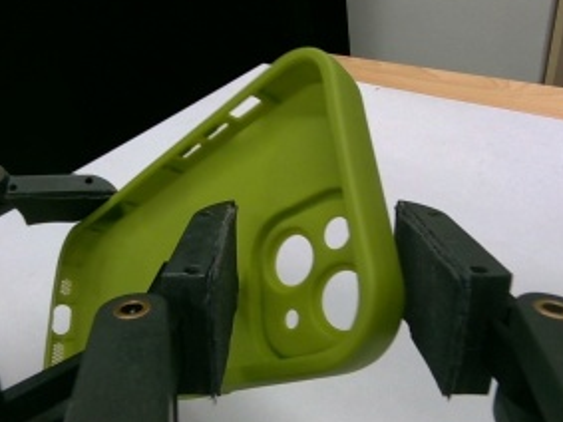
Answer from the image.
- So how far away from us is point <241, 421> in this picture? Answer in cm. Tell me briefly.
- The z-distance from the camera to point <241, 421> is 22.2 centimeters.
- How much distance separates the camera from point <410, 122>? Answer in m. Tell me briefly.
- The camera is separated from point <410, 122> by 0.406 meters.
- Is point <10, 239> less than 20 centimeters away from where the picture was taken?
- No
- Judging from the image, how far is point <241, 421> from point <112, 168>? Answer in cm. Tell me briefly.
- From point <241, 421> to point <112, 168> it is 33.0 centimeters.
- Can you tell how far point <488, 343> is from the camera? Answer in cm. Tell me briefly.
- The camera sees point <488, 343> at a depth of 7.0 centimeters.
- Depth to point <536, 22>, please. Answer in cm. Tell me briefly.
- The camera sees point <536, 22> at a depth of 124.6 centimeters.
